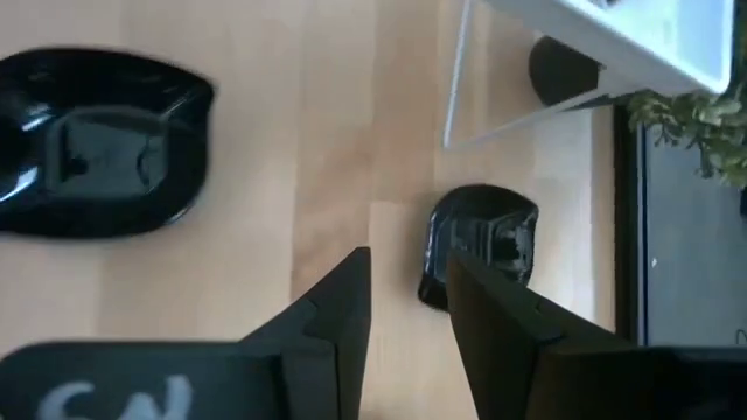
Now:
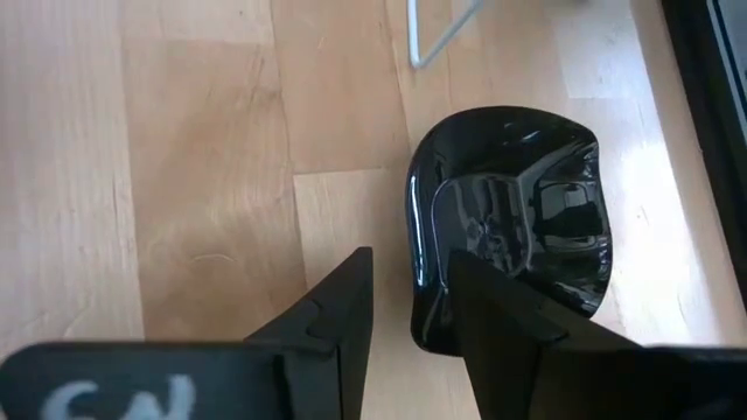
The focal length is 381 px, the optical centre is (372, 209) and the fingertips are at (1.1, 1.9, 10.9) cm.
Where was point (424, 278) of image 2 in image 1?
[428, 268]
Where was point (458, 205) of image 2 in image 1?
[451, 232]
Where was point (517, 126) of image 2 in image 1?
[498, 197]
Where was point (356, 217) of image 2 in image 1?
[398, 230]
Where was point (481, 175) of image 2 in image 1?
[470, 218]
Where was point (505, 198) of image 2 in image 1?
[480, 233]
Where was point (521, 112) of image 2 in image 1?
[501, 191]
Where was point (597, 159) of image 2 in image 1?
[535, 220]
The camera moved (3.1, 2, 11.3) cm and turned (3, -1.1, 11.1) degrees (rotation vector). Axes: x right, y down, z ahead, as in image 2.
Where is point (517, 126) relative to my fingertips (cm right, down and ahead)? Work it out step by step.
Match in image 1: (498, 197)
Lens distortion: small
Without the rotation = (498, 197) rotated by (-3, 1.1, -11.1) degrees = (503, 192)
Parallax in y = 192 - 126 = 66 px
Pixels from centre = 192 - 209 = -17 px
Depth = (focal length · move down - pixels from centre · move ahead) / parallax = (381 · 2 - (-17) · 11.3) / 66 = (762 - (-192.1)) / 66 = 954.1 / 66 = 14.5 cm
Right of the camera = (x - centre x) · depth / focal length = (517 - 372) · 14.5 / 381 = 5.5 cm
Down from the camera = (y - centre y) · depth / focal length = (126 - 209) · 14.5 / 381 = -3.2 cm
From the fingertips = (right, down, depth) - fingertips = (5.5, -3.2, 14.5) - (1.1, 1.9, 10.9) = (4.4, -5.1, 3.6) cm
Would the fingertips close on that exact spot? no
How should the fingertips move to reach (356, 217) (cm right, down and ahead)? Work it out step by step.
Match in image 1: (398, 230)
Lens distortion: small
Without the rotation = (398, 230) rotated by (-3, 1.1, -11.1) degrees = (411, 244)
Parallax in x = 411 - 356 = 55 px
Pixels from centre = 411 - 372 = 39 px
Depth = (focal length · move right - pixels from centre · move ahead) / parallax = (381 · 3.1 - 39 · 11.3) / 55 = (1181.1 - 440.7) / 55 = 740.4 / 55 = 13.5 cm
Right of the camera = (x - centre x) · depth / focal length = (356 - 372) · 13.5 / 381 = -0.6 cm
Down from the camera = (y - centre y) · depth / focal length = (217 - 209) · 13.5 / 381 = 0.3 cm
From the fingertips = (right, down, depth) - fingertips = (-0.6, 0.3, 13.5) - (1.1, 1.9, 10.9) = (-1.7, -1.6, 2.6) cm
Would the fingertips close on that exact spot? no
